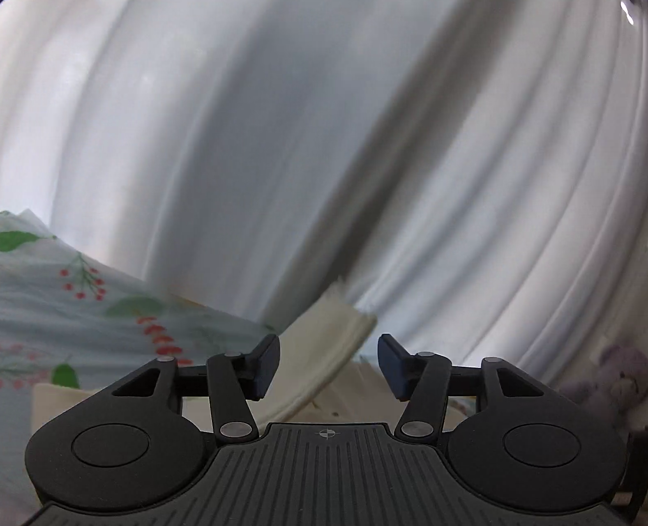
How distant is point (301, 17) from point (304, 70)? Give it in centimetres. I'd say 7.9 cm.
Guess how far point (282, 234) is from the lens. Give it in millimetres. The depth is 426 mm.
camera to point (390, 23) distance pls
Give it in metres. The depth is 0.318 m.
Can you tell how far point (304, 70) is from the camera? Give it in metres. Roughly 0.332 m from the viewpoint.
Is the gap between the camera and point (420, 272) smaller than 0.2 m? nope
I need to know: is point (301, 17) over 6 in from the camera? yep
